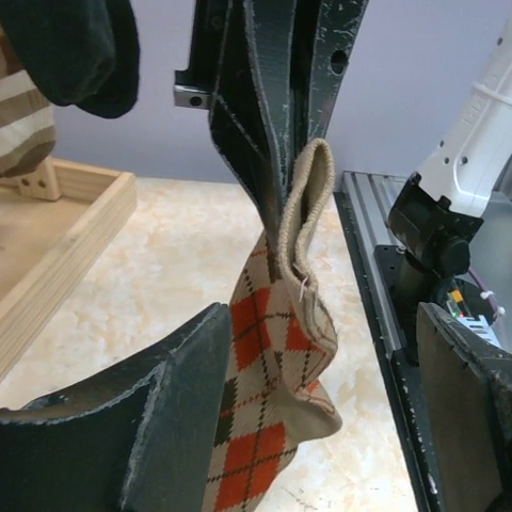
**Is the gripper more to the left than the hanging sock at x=274, y=332 is?
(a) No
(b) Yes**
(a)

**gripper pushed 47 mm where it points... still short of the hanging sock at x=274, y=332?
(a) No
(b) Yes**
(a)

